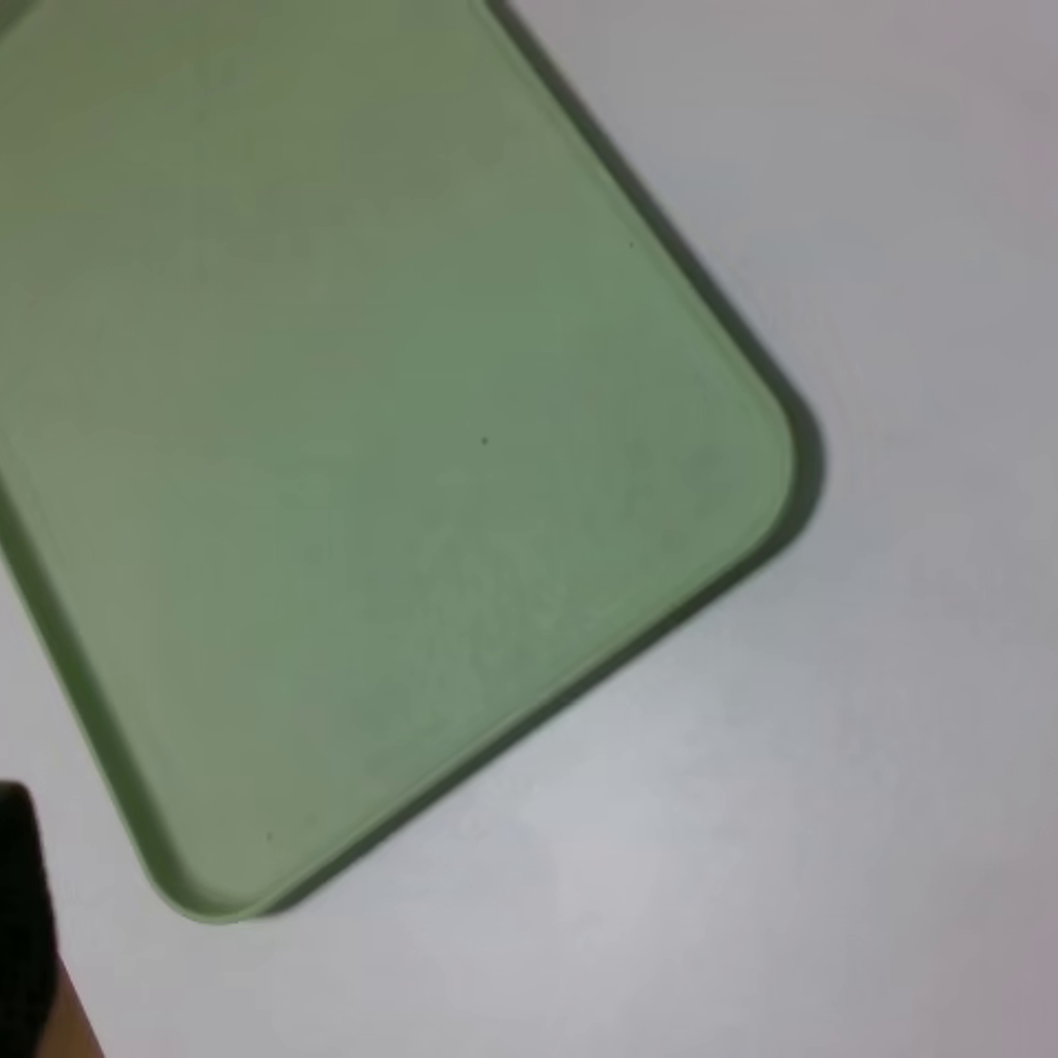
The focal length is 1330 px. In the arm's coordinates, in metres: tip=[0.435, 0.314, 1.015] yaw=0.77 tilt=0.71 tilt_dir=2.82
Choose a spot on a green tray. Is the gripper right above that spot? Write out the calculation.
Green tray: at (358, 428)
Where the gripper would land: (933, 842)
Error right in the image ≈ -0.182 m
Error up in the image ≈ 0.141 m
Image right, in the arm's axes = (cos(yaw), sin(yaw)) = (cos(0.77), sin(0.77)) = (0.718, 0.696)
Image up, in the arm's axes = (-sin(yaw), cos(yaw)) = (-0.696, 0.718)
Move = error right * image right + error up * image up = -0.182 * (0.718, 0.696) + 0.141 * (-0.696, 0.718) = (-0.229, -0.025) m
Goal = tip + move = (0.435, 0.314) + (-0.229, -0.025) = (0.206, 0.289) m
Distance to move = sqrt((-0.229)^2 + (-0.025)^2) = 0.230 m
Lined up (within 0.02 m)? 0.230 >= 0.02, so no
